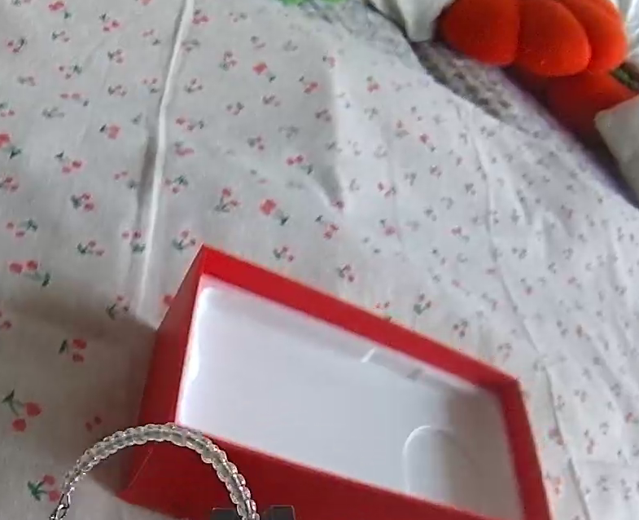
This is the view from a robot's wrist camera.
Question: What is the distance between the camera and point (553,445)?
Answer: 37.4 centimeters

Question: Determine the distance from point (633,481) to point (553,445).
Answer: 10.0 centimeters

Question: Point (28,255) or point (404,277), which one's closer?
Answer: Point (28,255)

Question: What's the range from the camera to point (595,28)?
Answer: 82.9 centimeters

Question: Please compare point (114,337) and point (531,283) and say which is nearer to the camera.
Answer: Point (114,337)

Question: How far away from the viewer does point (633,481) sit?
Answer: 40.1 centimeters

